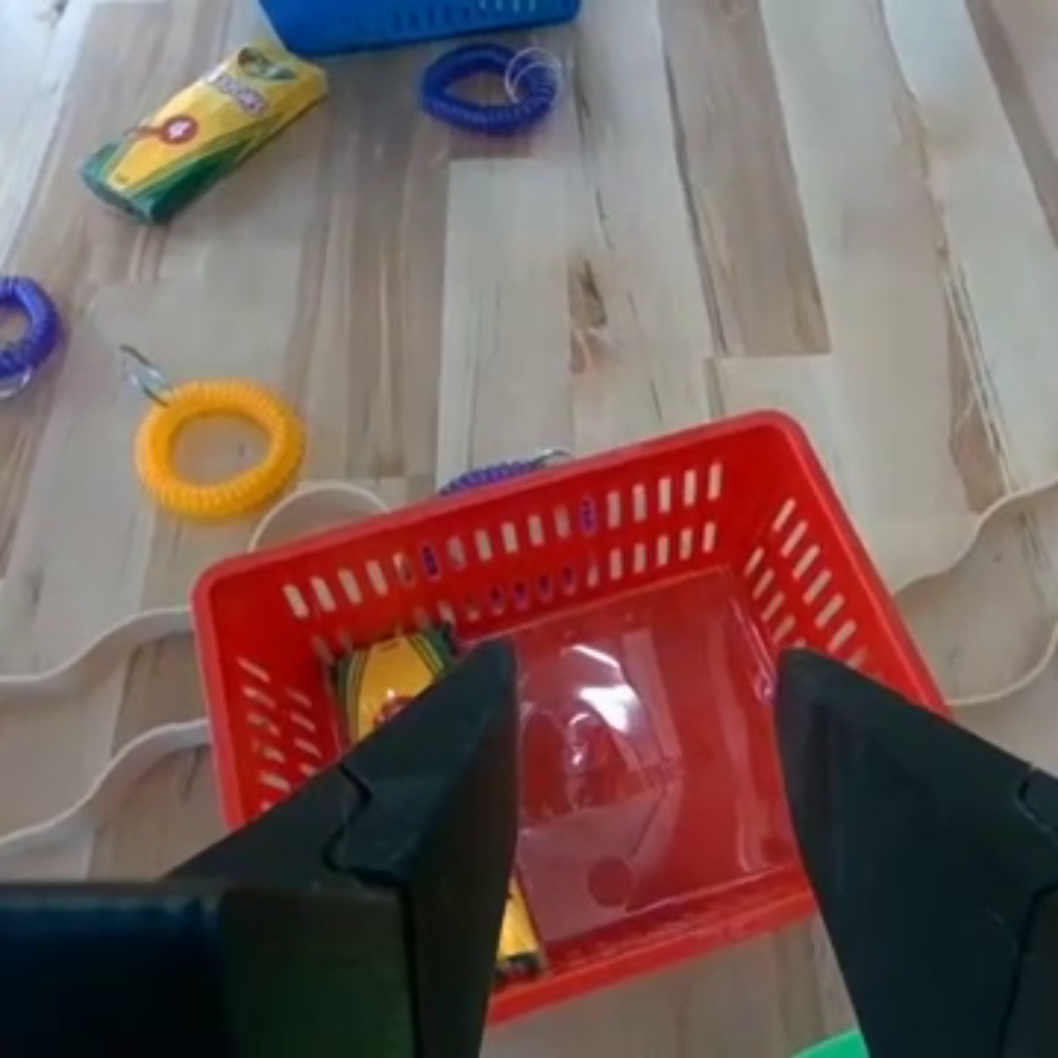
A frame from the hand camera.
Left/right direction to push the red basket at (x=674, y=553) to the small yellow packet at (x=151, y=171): left.
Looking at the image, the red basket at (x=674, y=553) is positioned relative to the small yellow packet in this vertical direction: down.
